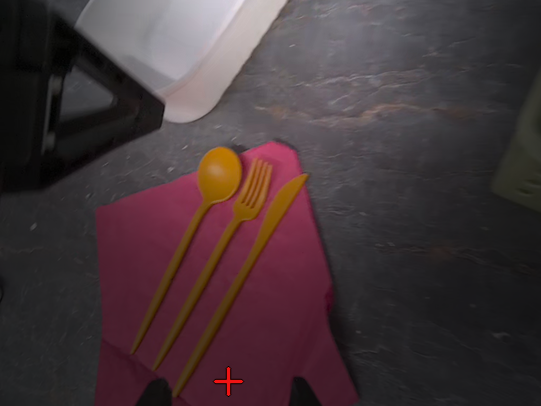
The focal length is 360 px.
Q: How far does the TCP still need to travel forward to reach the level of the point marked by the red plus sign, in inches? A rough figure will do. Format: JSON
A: {"result_in": 5}
